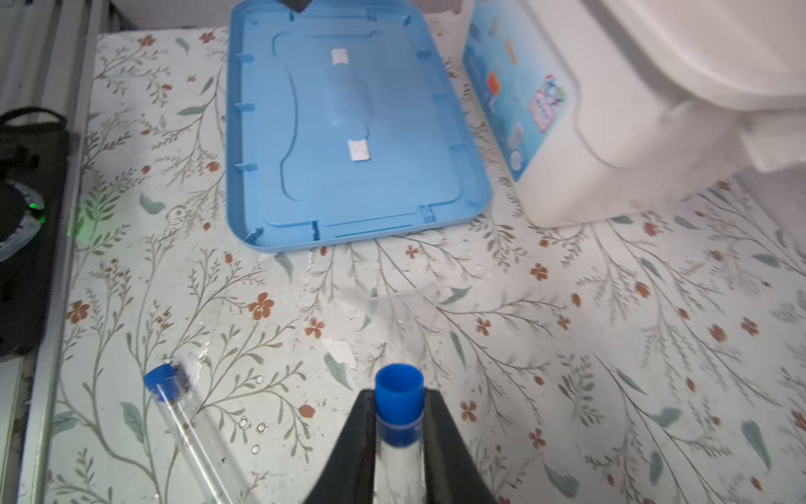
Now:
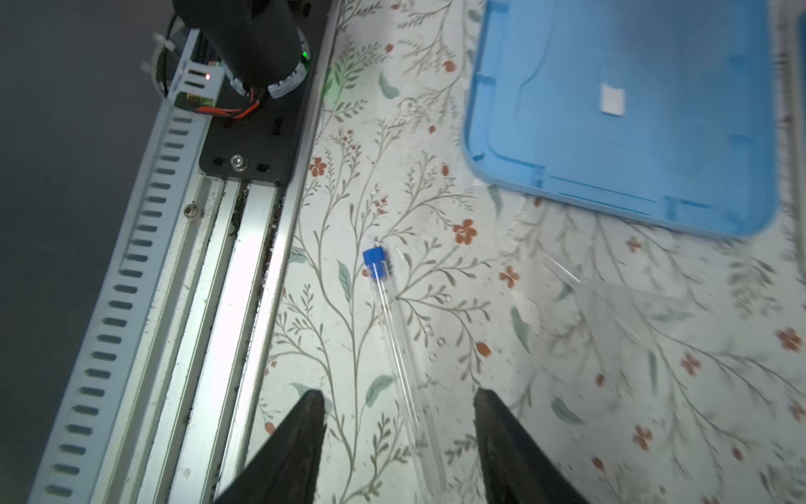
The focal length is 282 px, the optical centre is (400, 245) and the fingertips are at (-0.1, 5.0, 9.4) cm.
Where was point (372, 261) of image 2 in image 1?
[155, 384]
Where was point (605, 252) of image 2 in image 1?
[392, 267]
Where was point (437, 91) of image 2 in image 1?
[205, 191]
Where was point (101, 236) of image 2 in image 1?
out of view
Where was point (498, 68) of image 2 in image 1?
[256, 154]
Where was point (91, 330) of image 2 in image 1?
out of view
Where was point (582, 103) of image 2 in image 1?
[337, 159]
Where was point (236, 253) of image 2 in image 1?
out of view
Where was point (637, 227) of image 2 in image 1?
[410, 237]
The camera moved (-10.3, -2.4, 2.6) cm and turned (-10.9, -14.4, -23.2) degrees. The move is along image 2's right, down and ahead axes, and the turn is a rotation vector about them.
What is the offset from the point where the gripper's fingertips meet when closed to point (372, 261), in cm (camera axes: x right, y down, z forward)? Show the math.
Match in image 1: (155, 384)
Lens distortion: small
With the camera's turn undone = (155, 384) rotated by (10.9, 14.4, 23.2) degrees = (247, 235)
Parallax in x = 247 - 372 = -125 px
Pixels from centre = 247 - 400 = -153 px
Depth = (focal length × move right - pixels from centre × move ahead) / parallax = (282 × (-10.3) - (-153) × 2.6) / (-125) = (-2904.6 - (-397.8)) / (-125) = -2506.8 / (-125) = 20.1 cm
Right of the camera = (x - centre x) × depth / focal length = (372 - 400) × 20.1 / 282 = -2.0 cm
Down from the camera = (y - centre y) × depth / focal length = (261 - 245) × 20.1 / 282 = 1.1 cm
From the fingertips = (right, down, depth) - fingertips = (-2.0, 1.1, 20.1) - (-0.1, 5.0, 9.4) = (-1.9, -3.9, 10.7) cm
Between the fingers? no
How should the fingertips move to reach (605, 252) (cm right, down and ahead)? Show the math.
Match in image 1: (392, 267)
Lens distortion: small
With the camera's turn undone = (392, 267) rotated by (10.9, 14.4, 23.2) degrees = (465, 224)
Parallax in x = 465 - 605 = -140 px
Pixels from centre = 465 - 400 = 65 px
Depth = (focal length × move right - pixels from centre × move ahead) / parallax = (282 × (-10.3) - 65 × 2.6) / (-140) = (-2904.6 - 169) / (-140) = -3073.6 / (-140) = 22.0 cm
Right of the camera = (x - centre x) × depth / focal length = (605 - 400) × 22.0 / 282 = 16.0 cm
Down from the camera = (y - centre y) × depth / focal length = (252 - 245) × 22.0 / 282 = 0.5 cm
From the fingertips = (right, down, depth) - fingertips = (16.0, 0.5, 22.0) - (-0.1, 5.0, 9.4) = (16.1, -4.5, 12.6) cm
Between the fingers? no
